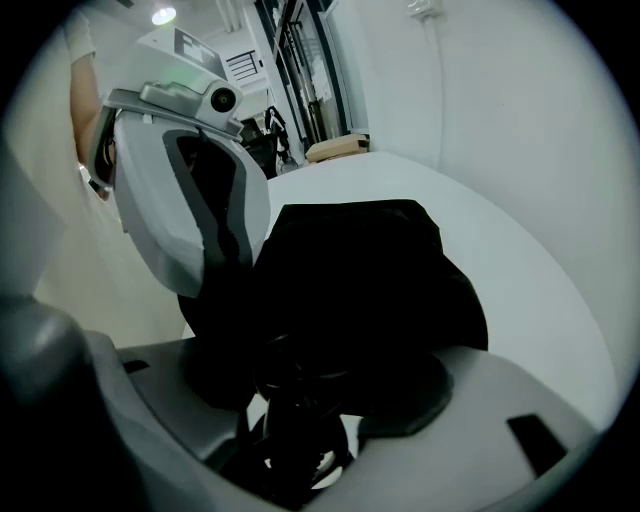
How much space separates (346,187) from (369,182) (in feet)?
0.207

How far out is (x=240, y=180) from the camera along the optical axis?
0.093 m

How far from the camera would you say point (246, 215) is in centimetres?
8.1

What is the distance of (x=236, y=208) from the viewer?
7.7cm

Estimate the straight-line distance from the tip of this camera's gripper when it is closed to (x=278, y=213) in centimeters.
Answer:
29.7

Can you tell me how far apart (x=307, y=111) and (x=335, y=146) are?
2.238m

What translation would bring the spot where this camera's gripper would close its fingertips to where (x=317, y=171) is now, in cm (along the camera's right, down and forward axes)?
(0.8, -35.8, 42.5)

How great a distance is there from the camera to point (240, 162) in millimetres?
102

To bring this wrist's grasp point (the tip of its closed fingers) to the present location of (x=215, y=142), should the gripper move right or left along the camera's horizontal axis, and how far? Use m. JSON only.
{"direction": "left", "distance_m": 0.074}

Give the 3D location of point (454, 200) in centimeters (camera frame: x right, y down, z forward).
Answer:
(28.1, -10.6, 23.7)

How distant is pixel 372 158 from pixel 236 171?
0.592 metres

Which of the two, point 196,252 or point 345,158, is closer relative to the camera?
point 196,252

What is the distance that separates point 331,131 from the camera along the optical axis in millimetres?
1647

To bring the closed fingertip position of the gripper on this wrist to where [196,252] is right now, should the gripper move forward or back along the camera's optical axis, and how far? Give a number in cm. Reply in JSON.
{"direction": "back", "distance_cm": 6.2}

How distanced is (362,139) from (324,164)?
233 millimetres

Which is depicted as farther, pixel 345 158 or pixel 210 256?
pixel 345 158

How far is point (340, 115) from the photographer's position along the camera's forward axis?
3.954 ft

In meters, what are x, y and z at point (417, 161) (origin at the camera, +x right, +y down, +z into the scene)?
(0.357, -0.323, 0.432)

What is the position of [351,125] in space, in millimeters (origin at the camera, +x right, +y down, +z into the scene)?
(353, -1301, 1265)

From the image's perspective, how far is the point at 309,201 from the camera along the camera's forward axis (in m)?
0.358

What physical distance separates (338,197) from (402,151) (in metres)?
0.405

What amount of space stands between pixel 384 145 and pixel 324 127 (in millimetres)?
1886

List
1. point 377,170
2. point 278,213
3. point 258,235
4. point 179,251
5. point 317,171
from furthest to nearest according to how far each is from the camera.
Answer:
point 317,171 → point 377,170 → point 278,213 → point 258,235 → point 179,251

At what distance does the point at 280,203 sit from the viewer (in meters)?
0.390

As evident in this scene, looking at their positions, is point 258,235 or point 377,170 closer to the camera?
point 258,235

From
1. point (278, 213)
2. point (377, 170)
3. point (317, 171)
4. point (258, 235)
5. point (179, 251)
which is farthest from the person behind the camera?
point (317, 171)

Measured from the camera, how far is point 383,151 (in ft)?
1.860
